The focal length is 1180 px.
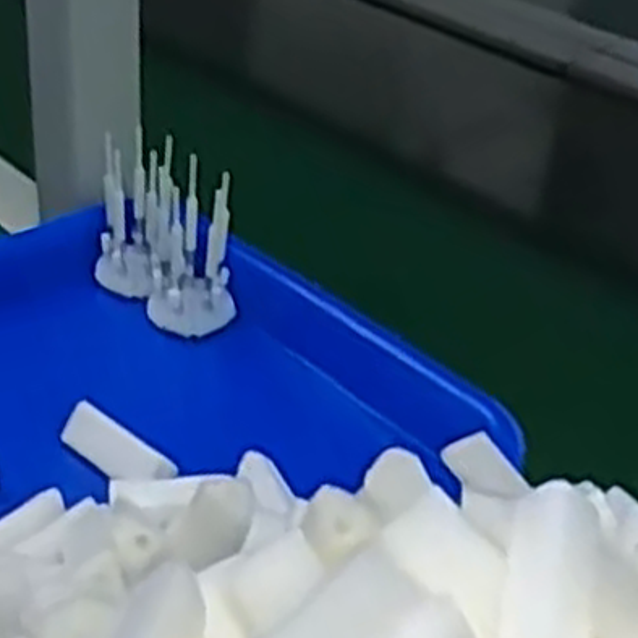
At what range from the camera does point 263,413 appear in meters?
0.57

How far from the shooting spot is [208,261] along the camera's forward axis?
530mm

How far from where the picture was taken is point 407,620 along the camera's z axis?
265mm

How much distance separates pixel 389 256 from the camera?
2.00 metres

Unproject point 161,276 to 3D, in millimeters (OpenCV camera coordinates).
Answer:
(-72, -20, 540)

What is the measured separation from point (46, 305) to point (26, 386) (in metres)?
0.04

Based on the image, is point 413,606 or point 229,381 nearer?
point 413,606

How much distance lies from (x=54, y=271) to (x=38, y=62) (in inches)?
4.34

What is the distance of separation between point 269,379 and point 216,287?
0.183 feet

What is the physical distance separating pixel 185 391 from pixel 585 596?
12.16 inches

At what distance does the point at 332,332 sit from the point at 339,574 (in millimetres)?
284

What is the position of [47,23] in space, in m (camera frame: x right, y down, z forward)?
(-0.131, -0.143, 0.554)

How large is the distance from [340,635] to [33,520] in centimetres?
19.1

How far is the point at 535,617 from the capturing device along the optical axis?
0.29 metres

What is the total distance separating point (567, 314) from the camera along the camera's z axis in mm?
1899

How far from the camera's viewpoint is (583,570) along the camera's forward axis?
0.967 feet

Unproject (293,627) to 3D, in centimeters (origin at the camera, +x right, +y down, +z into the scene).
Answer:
(-0.6, 6.4, 25.3)

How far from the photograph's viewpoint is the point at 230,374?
56.8 cm

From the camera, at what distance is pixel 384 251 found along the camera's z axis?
6.533 ft
